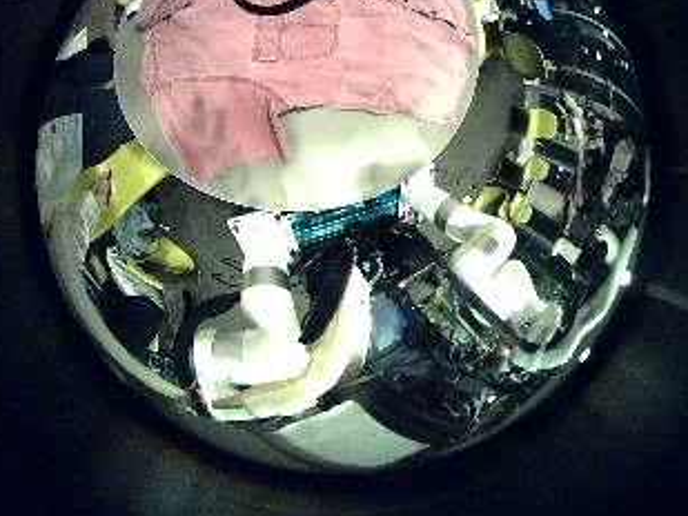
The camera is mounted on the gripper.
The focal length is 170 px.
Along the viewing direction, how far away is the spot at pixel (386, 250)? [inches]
20.4 in, roughly.
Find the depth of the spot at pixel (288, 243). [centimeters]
Somewhere near 43.1 cm.
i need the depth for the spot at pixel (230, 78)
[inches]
Maybe 4.1 in.
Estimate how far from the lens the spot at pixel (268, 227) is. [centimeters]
Roughly 37.1 cm.
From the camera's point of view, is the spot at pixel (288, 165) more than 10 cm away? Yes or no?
yes
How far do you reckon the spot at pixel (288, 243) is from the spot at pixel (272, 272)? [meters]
0.137 m or so.
